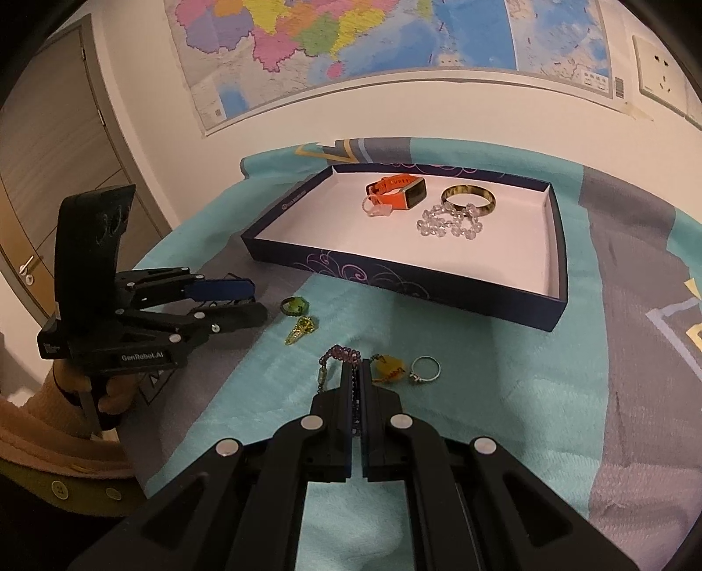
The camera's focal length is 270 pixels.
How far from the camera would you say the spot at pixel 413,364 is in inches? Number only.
6.3

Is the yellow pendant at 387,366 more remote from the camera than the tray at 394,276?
no

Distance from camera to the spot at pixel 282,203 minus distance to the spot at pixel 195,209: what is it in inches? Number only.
-26.3

